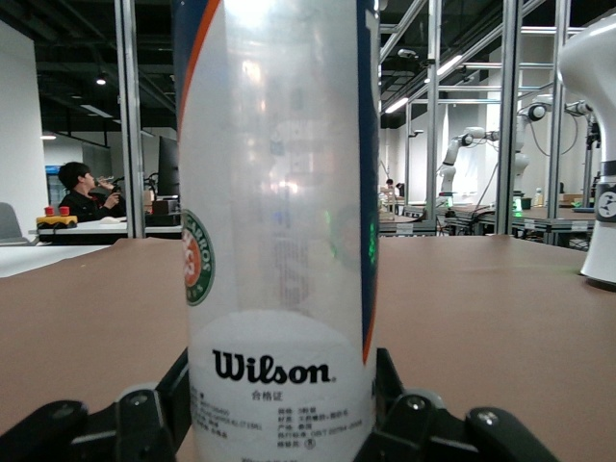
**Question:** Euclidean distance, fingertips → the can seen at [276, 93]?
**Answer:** 0.118 m

